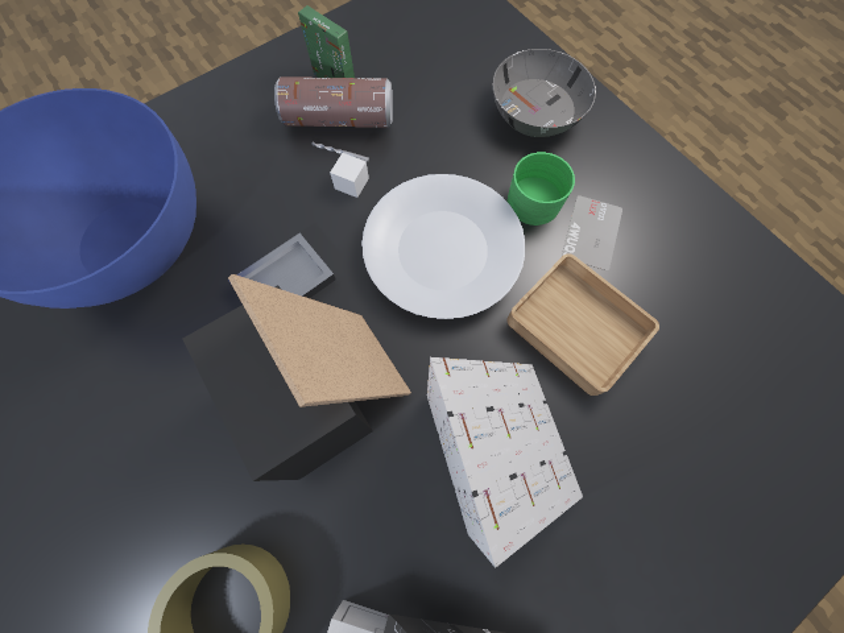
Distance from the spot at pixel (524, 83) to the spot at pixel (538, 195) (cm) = 17.0
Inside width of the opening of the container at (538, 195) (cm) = 6.2
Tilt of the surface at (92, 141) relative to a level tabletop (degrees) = 66
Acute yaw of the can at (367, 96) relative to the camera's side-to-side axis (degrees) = 1
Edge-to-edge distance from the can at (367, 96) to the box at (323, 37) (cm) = 0.6
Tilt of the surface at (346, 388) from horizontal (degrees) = 69
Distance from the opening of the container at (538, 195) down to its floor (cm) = 4.0
